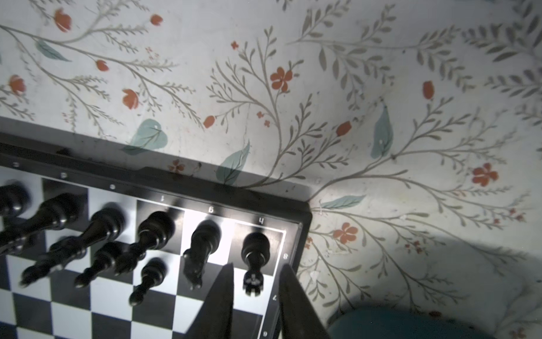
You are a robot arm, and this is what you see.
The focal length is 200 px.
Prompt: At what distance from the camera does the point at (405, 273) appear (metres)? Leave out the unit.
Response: 0.153

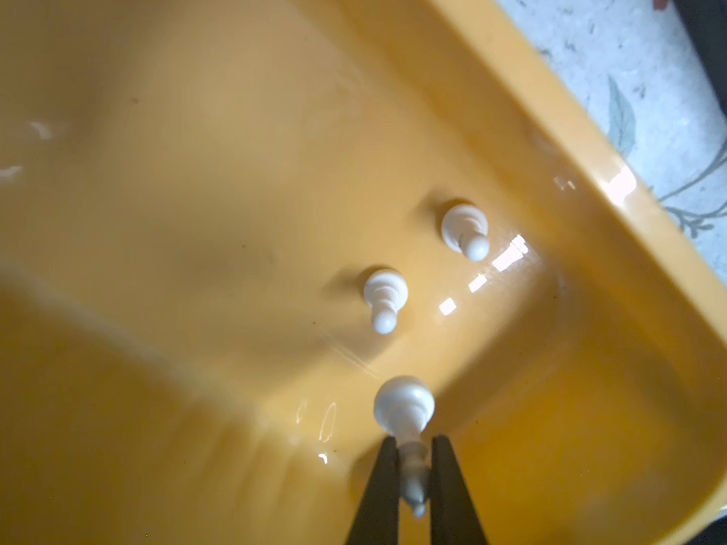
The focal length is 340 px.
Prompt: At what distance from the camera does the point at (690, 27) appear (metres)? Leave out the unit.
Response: 0.085

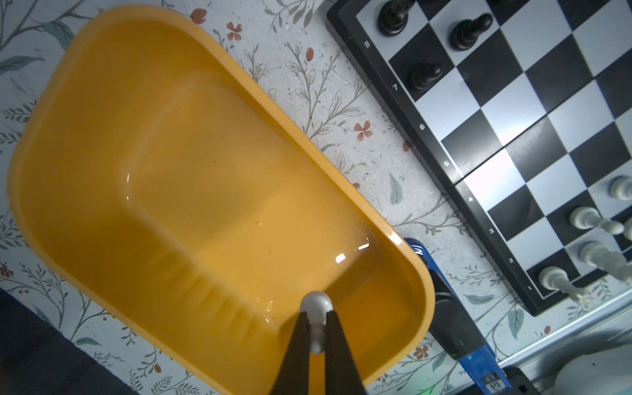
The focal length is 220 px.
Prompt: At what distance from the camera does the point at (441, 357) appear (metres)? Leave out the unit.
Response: 0.227

